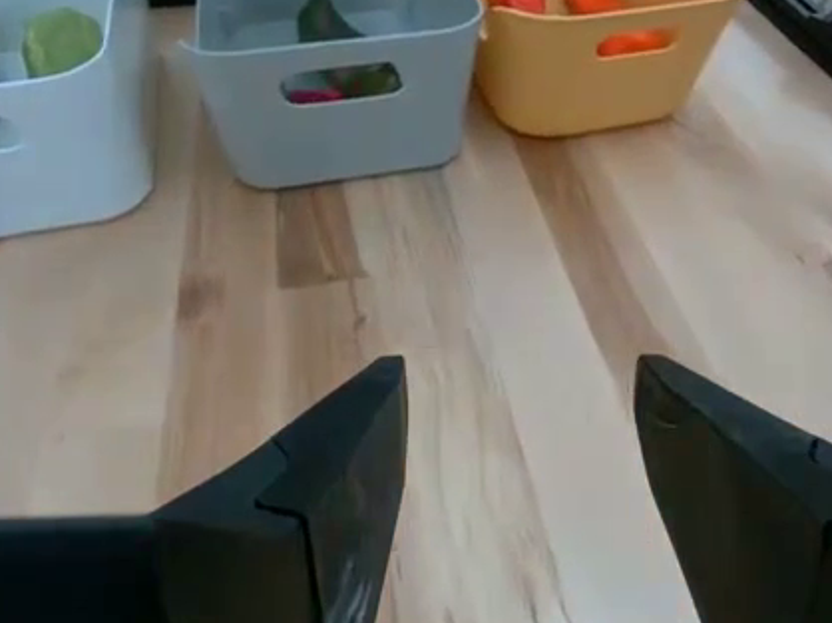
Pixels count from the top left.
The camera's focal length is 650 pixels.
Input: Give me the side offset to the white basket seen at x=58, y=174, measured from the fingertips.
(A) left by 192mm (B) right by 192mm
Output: A
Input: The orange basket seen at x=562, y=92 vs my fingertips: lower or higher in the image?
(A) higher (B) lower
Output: A
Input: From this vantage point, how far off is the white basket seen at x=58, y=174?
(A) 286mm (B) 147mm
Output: A
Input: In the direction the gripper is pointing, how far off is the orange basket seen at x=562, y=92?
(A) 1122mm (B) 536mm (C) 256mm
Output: C
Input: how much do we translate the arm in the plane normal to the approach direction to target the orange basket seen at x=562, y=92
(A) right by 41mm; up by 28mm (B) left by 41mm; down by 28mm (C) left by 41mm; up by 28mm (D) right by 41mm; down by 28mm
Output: A
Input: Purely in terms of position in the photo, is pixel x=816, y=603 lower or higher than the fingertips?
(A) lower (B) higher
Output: A
